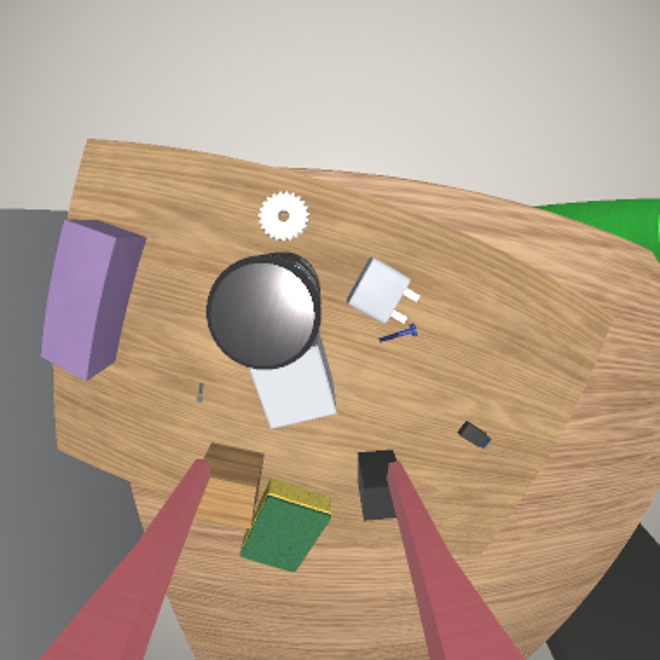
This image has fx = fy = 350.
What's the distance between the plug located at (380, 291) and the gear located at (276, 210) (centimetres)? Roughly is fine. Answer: around 11 cm
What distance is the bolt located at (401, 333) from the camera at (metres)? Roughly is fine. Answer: around 0.31 m
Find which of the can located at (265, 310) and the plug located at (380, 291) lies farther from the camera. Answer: the plug
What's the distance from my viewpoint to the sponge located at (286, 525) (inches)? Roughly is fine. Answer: around 13 in
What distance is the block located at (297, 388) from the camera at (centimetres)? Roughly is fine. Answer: around 26 cm
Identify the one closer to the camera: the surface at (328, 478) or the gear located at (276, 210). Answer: the gear located at (276, 210)
